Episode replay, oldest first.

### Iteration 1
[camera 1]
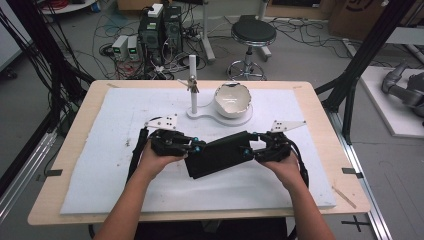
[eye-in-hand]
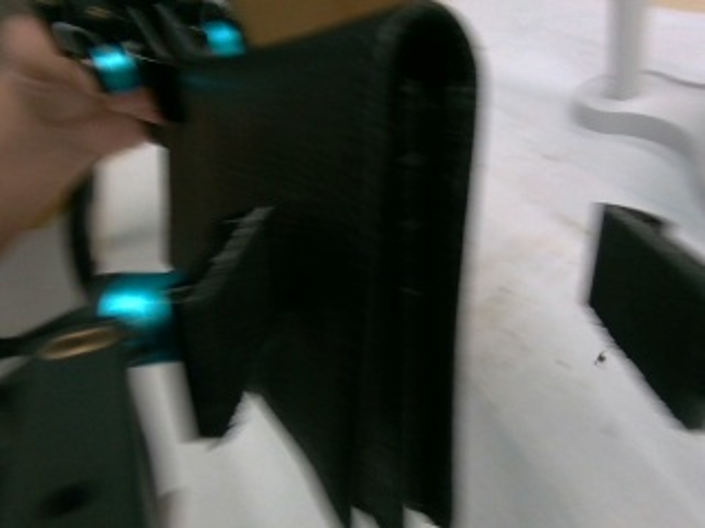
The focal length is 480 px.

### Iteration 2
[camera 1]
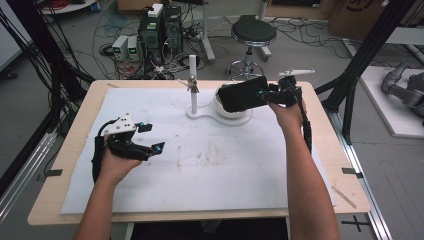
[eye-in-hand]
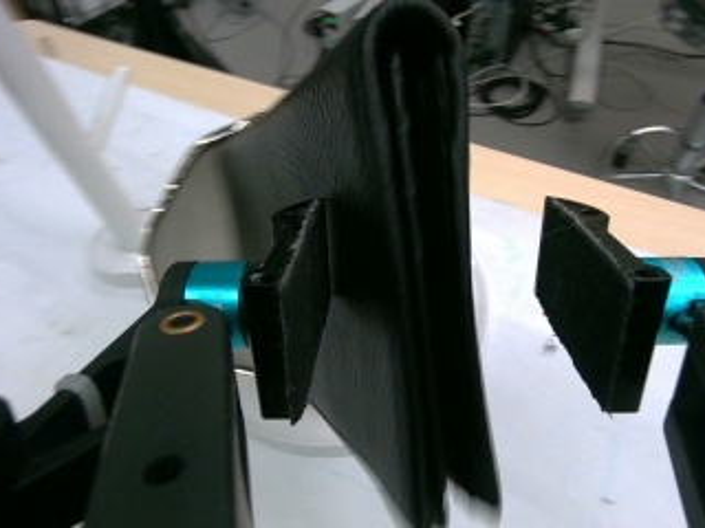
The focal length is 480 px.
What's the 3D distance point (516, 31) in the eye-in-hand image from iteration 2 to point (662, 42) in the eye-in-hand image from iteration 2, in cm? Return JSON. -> {"answer_cm": 51.7}
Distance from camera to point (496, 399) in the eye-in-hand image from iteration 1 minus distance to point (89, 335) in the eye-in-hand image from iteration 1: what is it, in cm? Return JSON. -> {"answer_cm": 11.4}
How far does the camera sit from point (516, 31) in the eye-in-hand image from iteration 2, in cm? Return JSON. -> {"answer_cm": 158.6}
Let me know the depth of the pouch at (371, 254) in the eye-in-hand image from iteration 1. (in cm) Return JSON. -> {"answer_cm": 9.7}
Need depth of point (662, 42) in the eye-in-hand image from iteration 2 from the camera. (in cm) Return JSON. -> {"answer_cm": 156.6}
